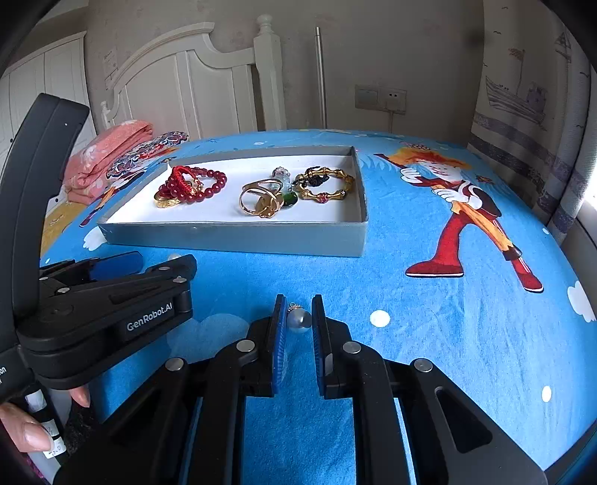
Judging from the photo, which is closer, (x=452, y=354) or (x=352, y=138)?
(x=452, y=354)

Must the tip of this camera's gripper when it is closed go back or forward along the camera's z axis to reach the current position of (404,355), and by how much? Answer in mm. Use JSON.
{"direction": "back", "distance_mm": 20}

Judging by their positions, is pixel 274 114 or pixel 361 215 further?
pixel 274 114

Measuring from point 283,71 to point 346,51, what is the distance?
0.24 metres

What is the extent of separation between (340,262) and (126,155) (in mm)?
932

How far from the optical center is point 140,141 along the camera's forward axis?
0.93 metres

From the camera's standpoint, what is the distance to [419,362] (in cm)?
6.4

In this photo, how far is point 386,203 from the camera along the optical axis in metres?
0.23

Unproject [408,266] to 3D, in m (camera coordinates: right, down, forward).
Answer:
(0.081, 0.015, 0.159)

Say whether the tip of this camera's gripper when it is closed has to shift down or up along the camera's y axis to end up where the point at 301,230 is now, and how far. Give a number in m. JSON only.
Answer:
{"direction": "up", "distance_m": 0.048}

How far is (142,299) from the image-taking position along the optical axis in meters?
0.08

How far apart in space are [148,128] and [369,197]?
132.3 cm

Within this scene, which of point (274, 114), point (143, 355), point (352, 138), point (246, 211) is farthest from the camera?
point (274, 114)

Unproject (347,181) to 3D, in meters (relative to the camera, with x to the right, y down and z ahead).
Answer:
(0.053, -0.072, 0.246)

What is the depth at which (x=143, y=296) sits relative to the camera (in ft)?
0.26

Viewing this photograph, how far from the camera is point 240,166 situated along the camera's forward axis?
11.78 inches

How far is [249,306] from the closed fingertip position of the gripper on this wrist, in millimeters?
38

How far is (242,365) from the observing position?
68 mm

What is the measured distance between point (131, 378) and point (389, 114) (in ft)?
2.83

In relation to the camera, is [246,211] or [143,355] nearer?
[143,355]

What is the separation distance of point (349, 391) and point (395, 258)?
0.12 metres

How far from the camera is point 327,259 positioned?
171 millimetres

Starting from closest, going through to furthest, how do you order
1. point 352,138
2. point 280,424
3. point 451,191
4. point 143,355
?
point 280,424 < point 143,355 < point 451,191 < point 352,138

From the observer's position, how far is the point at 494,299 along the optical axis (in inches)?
4.87

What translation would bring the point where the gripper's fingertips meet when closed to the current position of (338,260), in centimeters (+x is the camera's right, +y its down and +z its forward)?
(2.7, -2.6, 4.0)

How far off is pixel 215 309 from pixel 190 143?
499mm

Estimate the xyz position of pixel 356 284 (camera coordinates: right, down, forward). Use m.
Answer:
(0.038, 0.026, 0.152)
